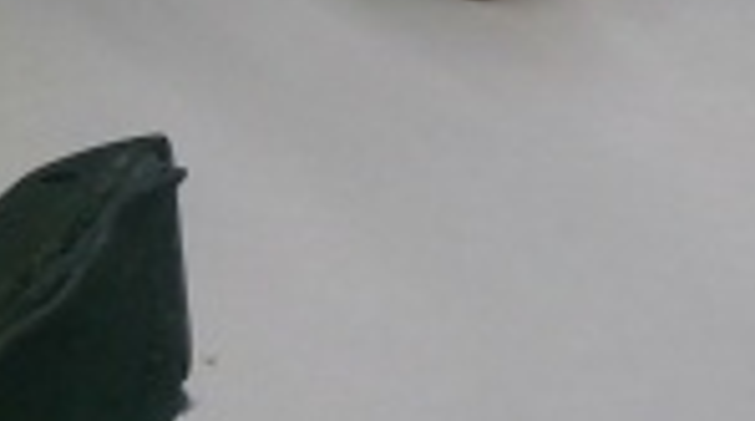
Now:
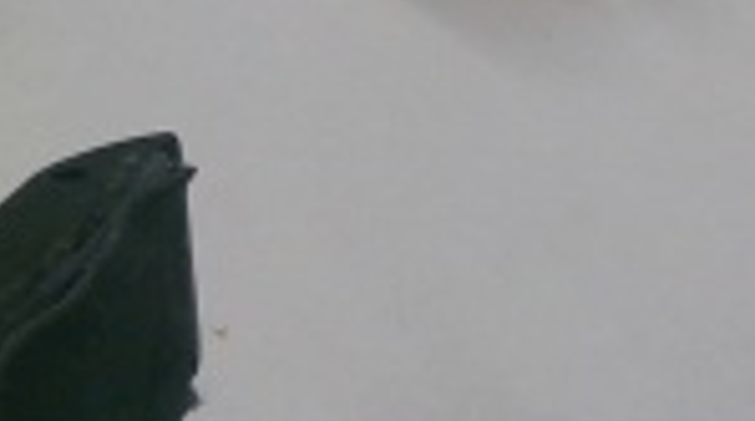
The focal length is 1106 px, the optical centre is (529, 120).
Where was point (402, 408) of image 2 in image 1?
out of view
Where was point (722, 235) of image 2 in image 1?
[713, 241]
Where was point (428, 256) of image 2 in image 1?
[414, 278]
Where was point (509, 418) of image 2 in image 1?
out of view
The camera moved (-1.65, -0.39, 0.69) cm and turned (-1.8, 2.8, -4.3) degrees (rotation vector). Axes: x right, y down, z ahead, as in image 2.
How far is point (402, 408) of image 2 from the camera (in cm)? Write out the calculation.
Same point in image 1: out of view, so can't triangulate
Depth by eye ≈ 18.5 cm
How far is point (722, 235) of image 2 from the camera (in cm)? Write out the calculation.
Same point in image 1: (713, 241)
Lens distortion: small
Without the rotation = (713, 241) rotated by (1.8, -2.8, 4.3) degrees = (649, 217)
Shift in x = 649 - 722 = -73 px
Pixels from centre = 649 - 529 = 120 px
Depth = (focal length * move right - pixels from centre * move ahead) / shift = (1106 * (-1.65) - 120 * 0.69) / (-73) = (-1824.9 - 82.8) / (-73) = -1907.7 / (-73) = 26.1 cm
